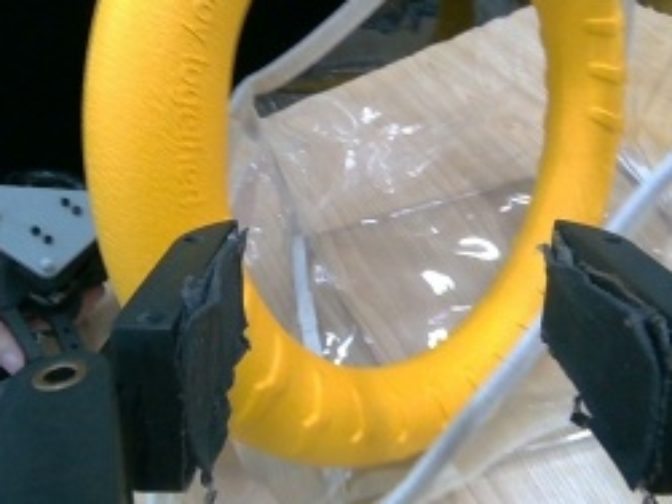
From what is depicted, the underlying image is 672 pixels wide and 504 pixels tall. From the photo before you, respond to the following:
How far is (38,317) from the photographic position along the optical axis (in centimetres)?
32.7

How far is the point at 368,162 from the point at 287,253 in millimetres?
109

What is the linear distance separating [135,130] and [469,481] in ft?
0.742

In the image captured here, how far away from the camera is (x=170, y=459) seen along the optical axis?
76mm

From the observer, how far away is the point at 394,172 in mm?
458

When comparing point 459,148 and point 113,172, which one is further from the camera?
point 459,148

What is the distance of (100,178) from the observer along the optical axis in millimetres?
169

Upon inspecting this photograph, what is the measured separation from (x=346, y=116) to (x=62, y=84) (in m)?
0.738

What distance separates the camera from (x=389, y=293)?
1.238 feet

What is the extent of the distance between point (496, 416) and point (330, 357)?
10.3cm

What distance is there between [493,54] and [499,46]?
14 millimetres

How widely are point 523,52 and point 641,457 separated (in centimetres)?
52.2

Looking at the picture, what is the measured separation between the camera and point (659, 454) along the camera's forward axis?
0.242ft

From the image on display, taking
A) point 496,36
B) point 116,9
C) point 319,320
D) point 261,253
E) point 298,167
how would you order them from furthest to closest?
point 496,36
point 298,167
point 261,253
point 319,320
point 116,9

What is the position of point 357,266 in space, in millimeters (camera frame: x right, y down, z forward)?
(15, 10, 400)

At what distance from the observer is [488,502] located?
27.7cm

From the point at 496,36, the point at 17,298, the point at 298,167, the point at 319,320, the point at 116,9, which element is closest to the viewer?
the point at 116,9

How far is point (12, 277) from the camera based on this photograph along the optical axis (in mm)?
324

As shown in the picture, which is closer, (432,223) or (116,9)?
(116,9)

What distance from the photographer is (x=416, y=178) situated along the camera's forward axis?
448mm

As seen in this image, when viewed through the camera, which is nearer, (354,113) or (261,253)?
(261,253)

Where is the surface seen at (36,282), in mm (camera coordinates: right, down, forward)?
(-163, 17, 318)

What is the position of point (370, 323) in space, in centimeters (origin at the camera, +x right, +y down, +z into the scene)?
(2.2, 4.4, 36.6)
